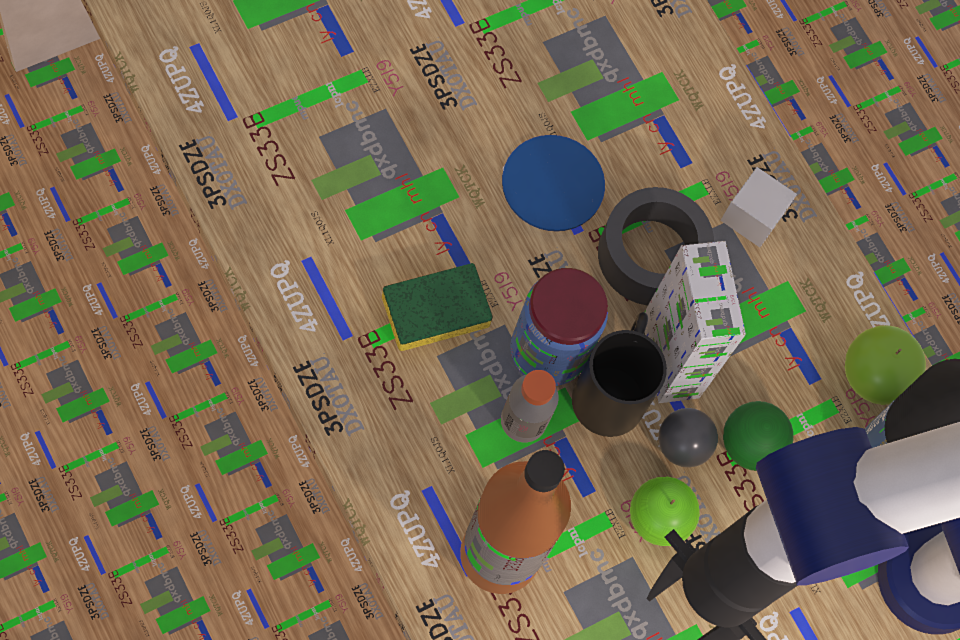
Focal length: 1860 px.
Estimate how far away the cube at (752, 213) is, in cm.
186.0
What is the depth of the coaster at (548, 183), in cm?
189.6
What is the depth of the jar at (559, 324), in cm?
170.1
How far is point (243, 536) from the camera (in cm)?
264.3
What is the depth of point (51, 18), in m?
2.761
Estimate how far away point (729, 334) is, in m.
1.641
